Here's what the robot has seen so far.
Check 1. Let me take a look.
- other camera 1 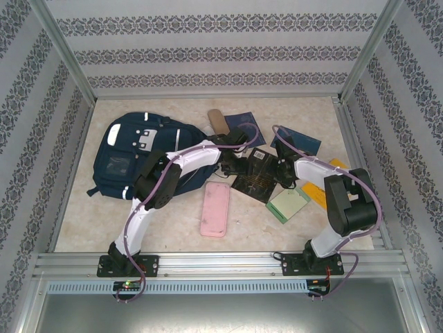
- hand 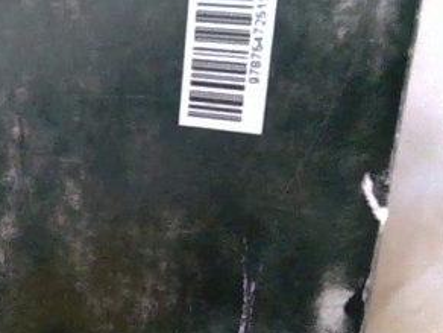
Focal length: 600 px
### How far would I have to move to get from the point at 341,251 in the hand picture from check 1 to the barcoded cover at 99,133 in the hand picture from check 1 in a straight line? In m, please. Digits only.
0.034

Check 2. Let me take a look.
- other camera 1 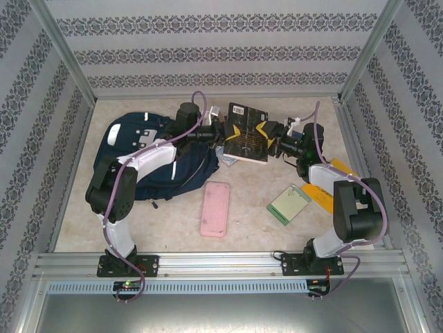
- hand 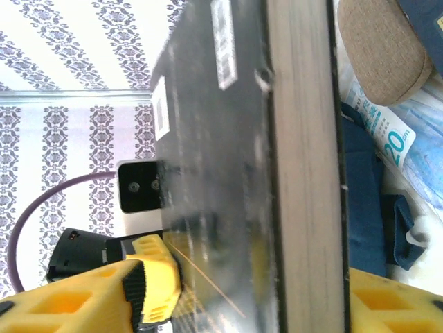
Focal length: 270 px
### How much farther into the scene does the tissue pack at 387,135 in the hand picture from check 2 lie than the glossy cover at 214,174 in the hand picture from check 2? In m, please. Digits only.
0.197

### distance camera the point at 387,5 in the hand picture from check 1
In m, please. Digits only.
0.070

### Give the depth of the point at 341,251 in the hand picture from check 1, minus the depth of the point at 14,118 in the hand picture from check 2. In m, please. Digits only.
-0.722

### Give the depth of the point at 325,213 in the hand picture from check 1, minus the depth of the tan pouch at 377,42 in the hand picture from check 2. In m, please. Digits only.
-0.167

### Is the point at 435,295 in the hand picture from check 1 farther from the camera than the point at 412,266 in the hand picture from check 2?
No.

